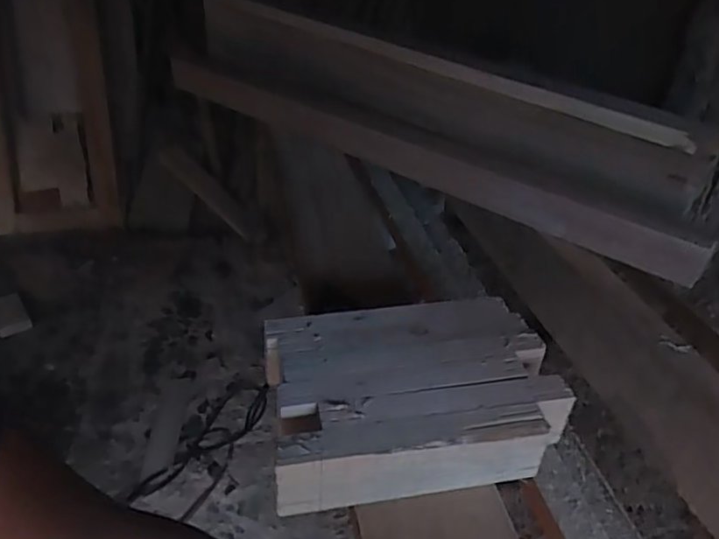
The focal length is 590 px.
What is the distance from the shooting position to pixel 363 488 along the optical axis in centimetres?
52.7

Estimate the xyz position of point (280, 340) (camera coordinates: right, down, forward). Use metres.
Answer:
(-0.082, 0.074, 0.610)

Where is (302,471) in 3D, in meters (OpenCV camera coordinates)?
(-0.048, 0.168, 0.495)

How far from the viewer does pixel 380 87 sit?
44.09 inches

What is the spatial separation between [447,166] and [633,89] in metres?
0.662

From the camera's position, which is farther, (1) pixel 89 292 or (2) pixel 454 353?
(1) pixel 89 292

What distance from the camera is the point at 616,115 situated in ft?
3.040

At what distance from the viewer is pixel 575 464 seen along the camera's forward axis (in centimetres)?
70.4

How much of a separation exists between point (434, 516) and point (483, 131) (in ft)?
2.235

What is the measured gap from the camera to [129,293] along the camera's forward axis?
5.707 ft

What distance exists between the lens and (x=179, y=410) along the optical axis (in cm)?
144.7

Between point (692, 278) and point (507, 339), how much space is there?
0.355m

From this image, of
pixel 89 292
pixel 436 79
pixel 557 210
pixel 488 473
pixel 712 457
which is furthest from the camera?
pixel 89 292

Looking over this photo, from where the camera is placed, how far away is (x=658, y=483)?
110.6 centimetres

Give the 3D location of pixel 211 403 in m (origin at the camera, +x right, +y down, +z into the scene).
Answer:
(-0.364, 0.330, 1.451)

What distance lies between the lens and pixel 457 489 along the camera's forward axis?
1.825ft

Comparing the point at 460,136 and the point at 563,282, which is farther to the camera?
the point at 460,136

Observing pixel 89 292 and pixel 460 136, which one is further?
pixel 89 292

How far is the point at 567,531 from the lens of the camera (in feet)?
2.006

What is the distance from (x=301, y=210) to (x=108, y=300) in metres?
0.733

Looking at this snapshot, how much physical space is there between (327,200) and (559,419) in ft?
2.672

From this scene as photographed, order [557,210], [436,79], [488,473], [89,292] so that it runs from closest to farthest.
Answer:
[488,473], [557,210], [436,79], [89,292]

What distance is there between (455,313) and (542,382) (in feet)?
0.393
